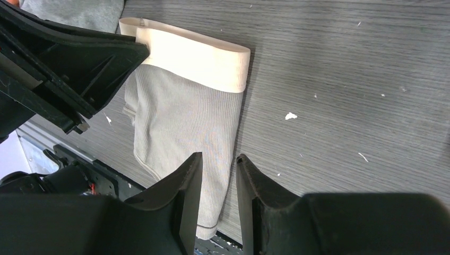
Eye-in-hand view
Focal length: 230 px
**Question:** would 6.2 inches of forward travel leave the gripper short of the cream waistband at pixel column 204, row 58
A) No
B) Yes
**Answer:** A) No

**Question:** Tell me whether the cream waistband at pixel column 204, row 58 sits left of the fingers.
A) Yes
B) No
**Answer:** A) Yes

**Question:** How much do the fingers need to go left or right to get in line with the grey cloth at pixel column 94, row 15?
A) 5.9 inches to the left
B) 5.9 inches to the right
**Answer:** A) 5.9 inches to the left

**Question:** how far ahead of the gripper tips is the grey cloth at pixel column 94, row 15 along its axis
A) 5.3 inches
B) 11.7 inches
C) 17.4 inches
D) 7.9 inches
**Answer:** D) 7.9 inches

